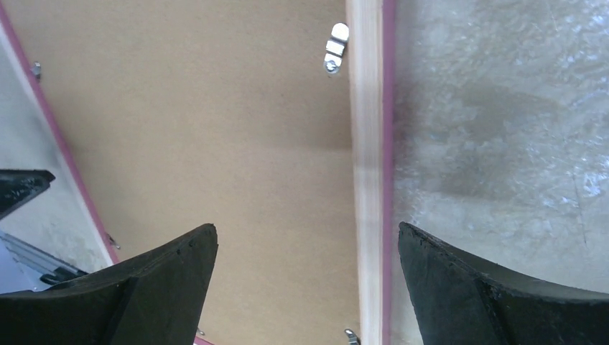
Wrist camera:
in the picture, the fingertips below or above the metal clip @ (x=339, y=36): below
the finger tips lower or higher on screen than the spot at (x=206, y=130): lower
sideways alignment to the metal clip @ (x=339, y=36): 17 mm to the right
